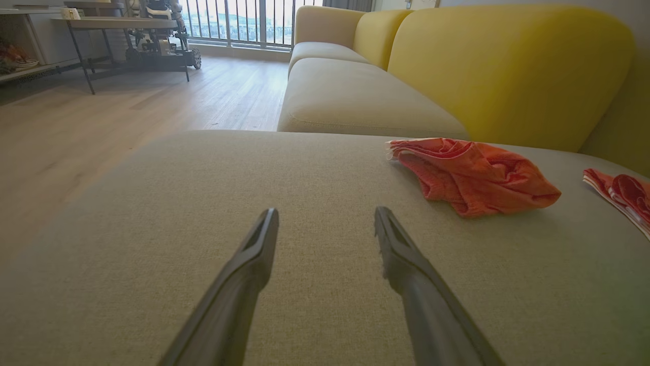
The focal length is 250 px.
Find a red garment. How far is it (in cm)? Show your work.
Pixel: (477, 176)
Edge pixels: (413, 172), (559, 191)
Size in pixels = √((559 − 413)² + (191 − 172)²) = 147 px
True size ≈ 17.1 cm
Distance from the camera = focal length × true size / size in pixels = 250 × 17.1 / 147 = 29.1 cm
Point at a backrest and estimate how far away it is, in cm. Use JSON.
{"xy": [520, 66], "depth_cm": 61.5}
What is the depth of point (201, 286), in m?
0.205
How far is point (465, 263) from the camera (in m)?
0.243
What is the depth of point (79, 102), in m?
1.490
